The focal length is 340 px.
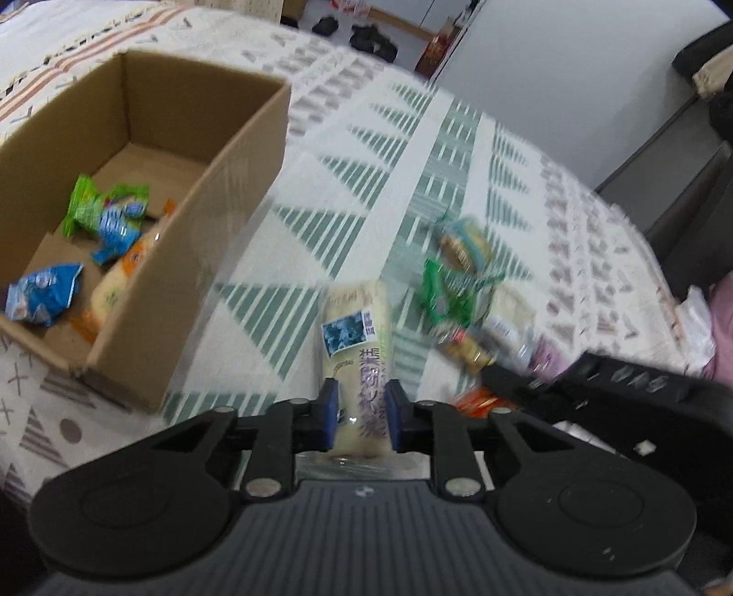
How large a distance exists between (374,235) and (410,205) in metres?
0.063

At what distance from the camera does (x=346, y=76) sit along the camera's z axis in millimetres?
415

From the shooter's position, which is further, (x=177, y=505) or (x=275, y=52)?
(x=275, y=52)

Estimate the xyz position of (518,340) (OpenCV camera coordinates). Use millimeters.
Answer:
(122, 28, 249)

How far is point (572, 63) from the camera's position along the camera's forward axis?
3.026ft

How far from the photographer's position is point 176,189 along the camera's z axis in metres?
0.221

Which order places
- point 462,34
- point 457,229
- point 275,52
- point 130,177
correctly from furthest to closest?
point 462,34 > point 275,52 > point 457,229 > point 130,177

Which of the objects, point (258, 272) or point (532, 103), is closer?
point (258, 272)

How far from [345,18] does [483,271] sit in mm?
2326

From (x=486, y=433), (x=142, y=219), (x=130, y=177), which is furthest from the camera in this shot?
(x=130, y=177)

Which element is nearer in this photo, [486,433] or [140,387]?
[486,433]

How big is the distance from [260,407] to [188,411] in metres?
0.043

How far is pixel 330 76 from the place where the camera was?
0.403 meters

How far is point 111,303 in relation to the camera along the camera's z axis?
14.6 centimetres

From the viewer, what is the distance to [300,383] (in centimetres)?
20.1

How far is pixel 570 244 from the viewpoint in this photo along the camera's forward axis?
1.300 feet

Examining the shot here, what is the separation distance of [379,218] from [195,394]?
0.205 meters

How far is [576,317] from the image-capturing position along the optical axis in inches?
13.19

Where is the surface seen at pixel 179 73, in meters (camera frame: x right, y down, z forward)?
(-0.128, -0.162, 0.171)

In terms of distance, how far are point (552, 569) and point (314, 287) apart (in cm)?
21.7

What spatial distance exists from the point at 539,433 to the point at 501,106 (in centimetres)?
157.7

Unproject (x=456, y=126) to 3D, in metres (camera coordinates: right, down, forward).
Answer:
(0.135, -0.259, 0.434)

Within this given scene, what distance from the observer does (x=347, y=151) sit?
0.323m
